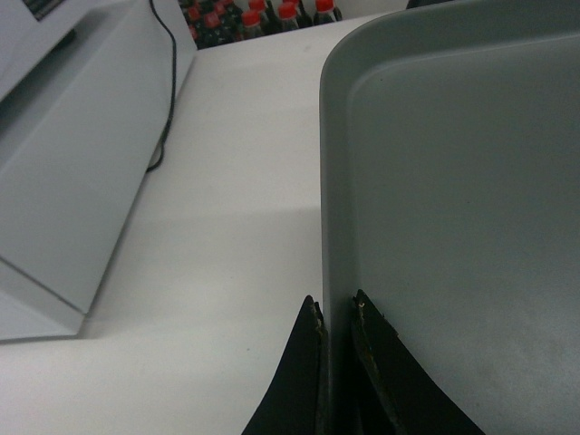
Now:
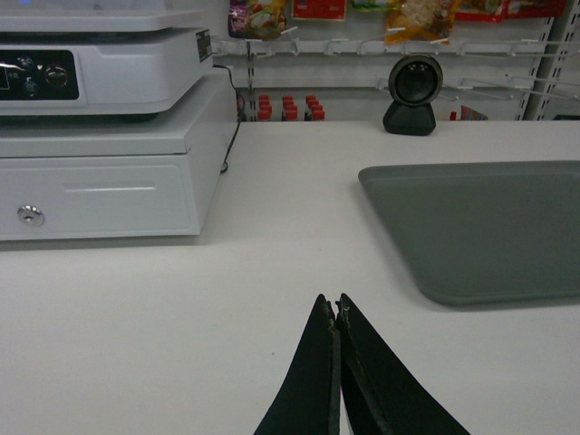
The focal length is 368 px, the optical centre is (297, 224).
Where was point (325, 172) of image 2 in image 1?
[300, 148]
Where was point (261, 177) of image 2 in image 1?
[204, 171]
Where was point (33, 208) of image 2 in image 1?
out of view
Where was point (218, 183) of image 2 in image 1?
[141, 192]
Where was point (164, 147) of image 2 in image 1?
out of view
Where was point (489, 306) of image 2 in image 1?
out of view
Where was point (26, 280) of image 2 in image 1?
out of view
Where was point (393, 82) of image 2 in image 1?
out of view
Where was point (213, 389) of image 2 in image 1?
out of view
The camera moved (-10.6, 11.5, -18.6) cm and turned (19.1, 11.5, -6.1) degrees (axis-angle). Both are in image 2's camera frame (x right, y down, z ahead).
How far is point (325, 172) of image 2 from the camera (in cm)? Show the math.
In image 1: (300, 148)
Lens distortion: small
Corrected for the turn = (300, 148) rotated by (-19.1, -11.5, 6.1) degrees = (227, 269)
Parallax in x = 227 − 325 = -98 px
Pixels from centre = 227 − 297 = -70 px
Depth = (focal length × move right − pixels from centre × move ahead) ÷ parallax = (368 × (-10.6) − (-70) × (-18.6)) ÷ (-98) = (-3900.8 − 1302) ÷ (-98) = -5202.8 ÷ (-98) = 53.1 cm
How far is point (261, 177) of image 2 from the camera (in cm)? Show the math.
In image 1: (204, 171)
Lens distortion: small
Corrected for the turn = (204, 171) rotated by (-19.1, -11.5, 6.1) degrees = (119, 281)
Parallax in x = 119 − 261 = -142 px
Pixels from centre = 119 − 297 = -178 px
Depth = (focal length × move right − pixels from centre × move ahead) ÷ parallax = (368 × (-10.6) − (-178) × (-18.6)) ÷ (-142) = (-3900.8 − 3310.8) ÷ (-142) = -7211.6 ÷ (-142) = 50.8 cm
